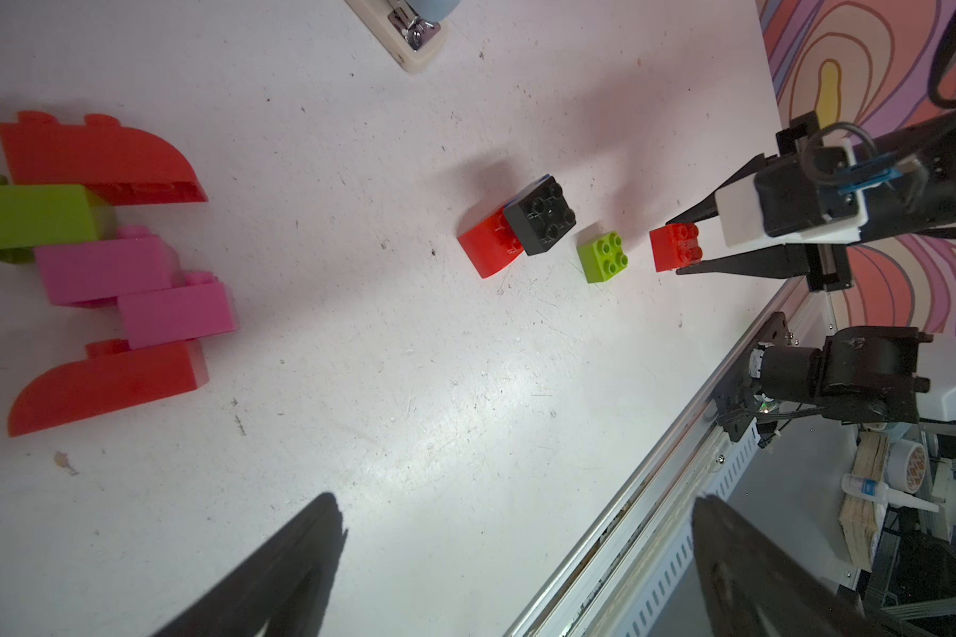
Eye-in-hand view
Check whether the end effector's approach axis comes within 2 inches of the curved red brick at (x=487, y=251).
a) No
b) Yes
b
How much left-right adjustment before the fingers are lined up with the black brick at (x=541, y=223) in inches?
0.7 inches right
I need to center on the joined bricks. Shift left or right?
a) right
b) left
b
Forward distance along the tool axis, fingertips to the black brick at (x=541, y=223)?
a) 5.9 inches
b) 11.3 inches
a
How much more forward travel do the fingers need to be level with the joined bricks?
a) 2.3 inches
b) 4.8 inches
a
How far should the end effector advance along its axis to be level with the curved red brick at (x=487, y=251)?
a) 6.5 inches
b) 60.0 inches
c) 28.6 inches
d) 13.6 inches
a
